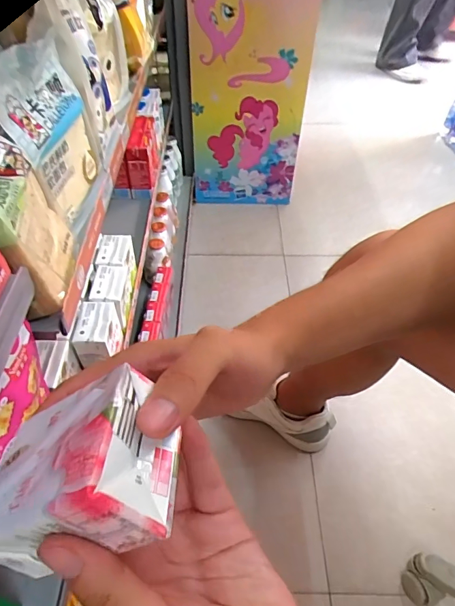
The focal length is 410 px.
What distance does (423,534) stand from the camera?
0.73m

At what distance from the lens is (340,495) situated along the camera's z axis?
0.77 meters

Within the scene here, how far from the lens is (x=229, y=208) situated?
1391 mm

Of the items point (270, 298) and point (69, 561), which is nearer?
point (69, 561)

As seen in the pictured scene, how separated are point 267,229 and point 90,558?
1223mm

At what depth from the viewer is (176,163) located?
3.831 feet

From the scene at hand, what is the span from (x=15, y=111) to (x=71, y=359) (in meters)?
0.27

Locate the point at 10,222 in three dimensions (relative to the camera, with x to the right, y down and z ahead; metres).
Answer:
(-0.154, -0.057, 0.286)

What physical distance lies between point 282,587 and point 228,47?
49.19 inches

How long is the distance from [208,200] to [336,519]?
3.393 ft

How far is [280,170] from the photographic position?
4.335 feet

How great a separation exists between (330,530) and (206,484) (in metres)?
0.64

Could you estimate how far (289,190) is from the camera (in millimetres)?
1376

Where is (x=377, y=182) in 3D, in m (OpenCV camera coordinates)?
(0.606, -0.492, 1.699)

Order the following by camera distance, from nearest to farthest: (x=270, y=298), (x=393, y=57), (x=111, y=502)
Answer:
(x=111, y=502)
(x=270, y=298)
(x=393, y=57)

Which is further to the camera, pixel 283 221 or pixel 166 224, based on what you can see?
pixel 283 221

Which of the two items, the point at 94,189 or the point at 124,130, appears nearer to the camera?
the point at 94,189

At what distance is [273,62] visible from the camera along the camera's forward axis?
3.550 ft

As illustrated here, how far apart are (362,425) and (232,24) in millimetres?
1040

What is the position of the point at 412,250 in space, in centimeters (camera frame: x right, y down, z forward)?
(13.3, -3.7, 30.1)

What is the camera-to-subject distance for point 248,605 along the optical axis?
0.647 ft

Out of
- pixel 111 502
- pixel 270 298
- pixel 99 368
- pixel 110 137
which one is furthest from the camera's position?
pixel 270 298

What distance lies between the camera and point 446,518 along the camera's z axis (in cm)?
74.7
